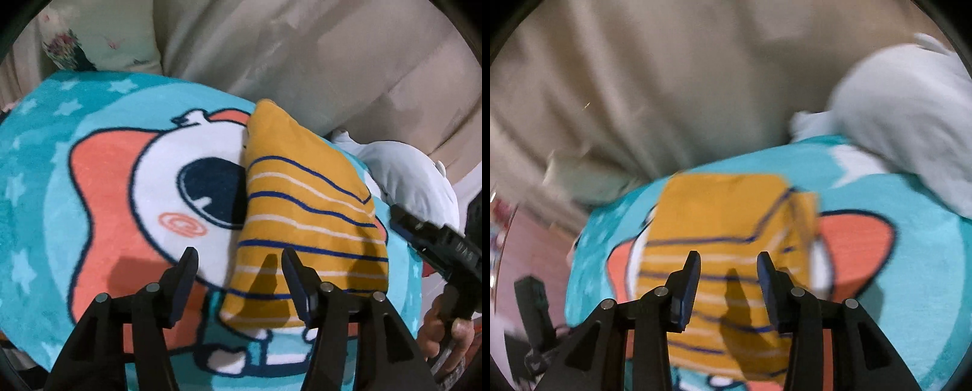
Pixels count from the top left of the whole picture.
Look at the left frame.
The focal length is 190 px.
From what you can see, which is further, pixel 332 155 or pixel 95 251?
pixel 332 155

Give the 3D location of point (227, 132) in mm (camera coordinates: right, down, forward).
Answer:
(-18, -99, 250)

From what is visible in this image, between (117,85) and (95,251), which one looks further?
(117,85)

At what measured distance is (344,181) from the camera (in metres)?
0.211

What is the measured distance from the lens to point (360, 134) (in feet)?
1.191

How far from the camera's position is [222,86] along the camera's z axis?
12.85 inches

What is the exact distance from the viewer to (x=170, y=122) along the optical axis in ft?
0.743

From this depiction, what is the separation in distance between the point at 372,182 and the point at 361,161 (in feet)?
0.190

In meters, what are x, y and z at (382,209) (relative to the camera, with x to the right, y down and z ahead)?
(0.309, 0.016, 0.316)

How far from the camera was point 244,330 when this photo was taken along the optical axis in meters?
0.147

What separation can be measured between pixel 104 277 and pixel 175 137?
0.182 metres

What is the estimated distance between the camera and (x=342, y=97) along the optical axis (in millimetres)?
284

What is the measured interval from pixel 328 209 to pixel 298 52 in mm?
273

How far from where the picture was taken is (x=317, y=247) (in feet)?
0.497

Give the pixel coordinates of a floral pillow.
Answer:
[69,51]

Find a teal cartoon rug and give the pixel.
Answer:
[44,186]

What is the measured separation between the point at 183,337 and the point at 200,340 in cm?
1.5

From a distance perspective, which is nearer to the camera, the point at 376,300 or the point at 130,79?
the point at 376,300

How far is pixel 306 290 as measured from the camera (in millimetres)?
74
